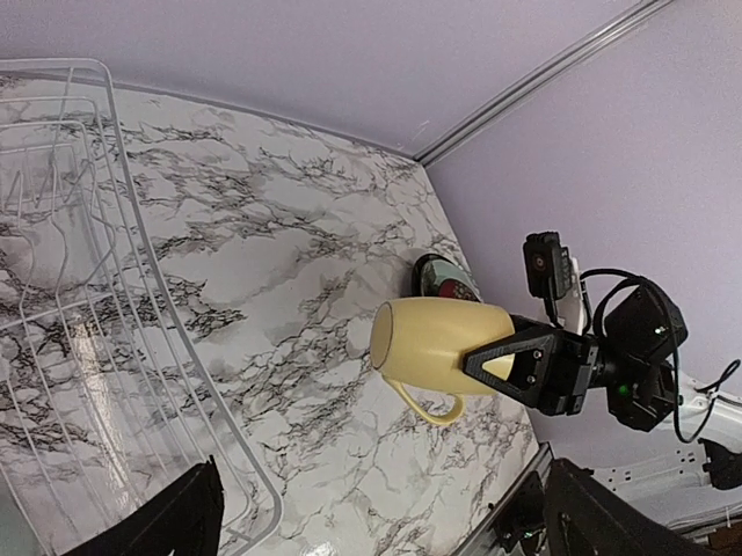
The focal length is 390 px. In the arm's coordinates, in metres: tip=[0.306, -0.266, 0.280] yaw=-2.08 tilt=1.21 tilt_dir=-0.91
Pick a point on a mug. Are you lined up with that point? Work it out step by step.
Mug: at (421, 335)
Going straight down, the gripper lands at: (146, 488)
Error right in the picture ~ 0.123 m
Error up in the picture ~ 0.122 m
Picture right, in the arm's axes = (cos(yaw), sin(yaw)) = (cos(-2.08), sin(-2.08)) = (-0.487, -0.873)
Picture up, in the arm's axes = (-sin(yaw), cos(yaw)) = (0.873, -0.487)
Move = error right * picture right + error up * picture up = 0.123 * (-0.487, -0.873) + 0.122 * (0.873, -0.487) = (0.047, -0.167) m
Target = tip + move = (0.306, -0.266) + (0.047, -0.167) = (0.353, -0.433) m
Length of the move = sqrt(0.047**2 + (-0.167)**2) = 0.173 m
Lined up (within 0.02 m)? 0.173 >= 0.02, so no
